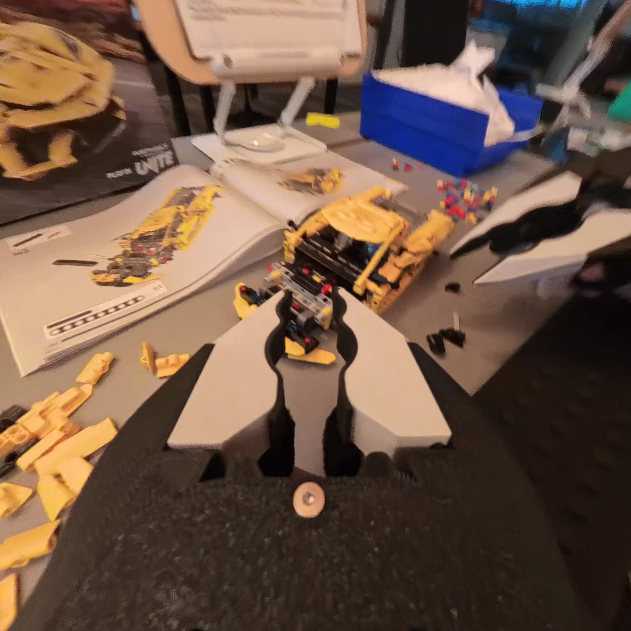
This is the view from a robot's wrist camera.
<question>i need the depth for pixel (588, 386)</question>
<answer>0.201m</answer>
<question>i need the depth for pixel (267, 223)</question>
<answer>0.299m</answer>
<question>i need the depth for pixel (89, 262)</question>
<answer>0.273m</answer>
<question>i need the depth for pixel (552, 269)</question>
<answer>0.183m</answer>
